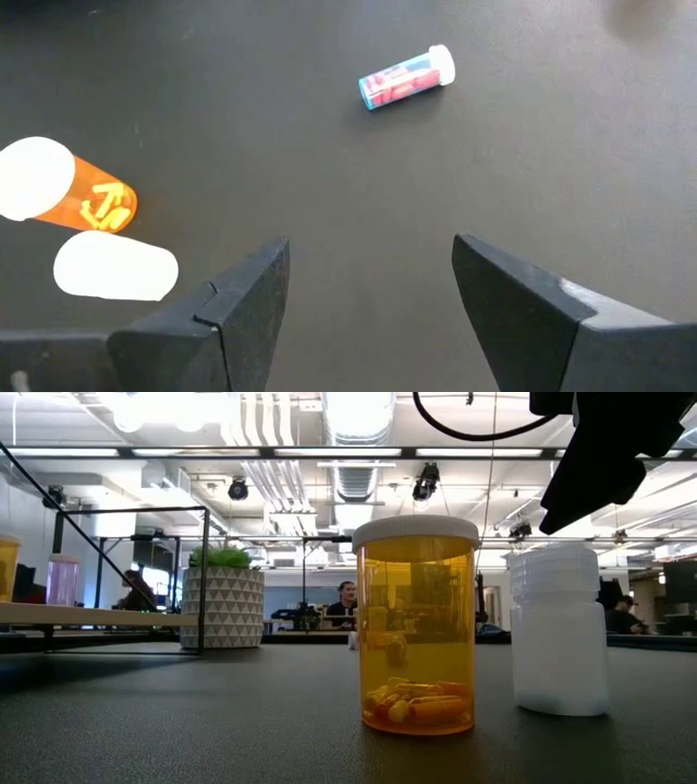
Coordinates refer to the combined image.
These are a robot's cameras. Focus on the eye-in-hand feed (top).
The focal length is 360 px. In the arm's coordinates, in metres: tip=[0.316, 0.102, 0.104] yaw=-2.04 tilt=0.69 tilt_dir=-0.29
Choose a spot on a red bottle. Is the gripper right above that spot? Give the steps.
Red bottle: pixel (405, 75)
Going straight down, the gripper lands at: (390, 283)
Gap right in the image ≈ 0.015 m
Gap up in the image ≈ 0.138 m
Image right, in the arm's axes = (cos(yaw), sin(yaw)) = (cos(-2.04), sin(-2.04)) = (-0.452, -0.892)
Image up, in the arm's axes = (-sin(yaw), cos(yaw)) = (0.892, -0.452)
Move = gap right * image right + gap up * image up = 0.015 * (-0.452, -0.892) + 0.138 * (0.892, -0.452) = (0.116, -0.076) m
New position = tip + move = (0.316, 0.102) + (0.116, -0.076) = (0.432, 0.026) m
Length of the move = sqrt(0.116^2 + (-0.076)^2) = 0.139 m
Lined up (within 0.02 m)? 0.139 >= 0.02, so no
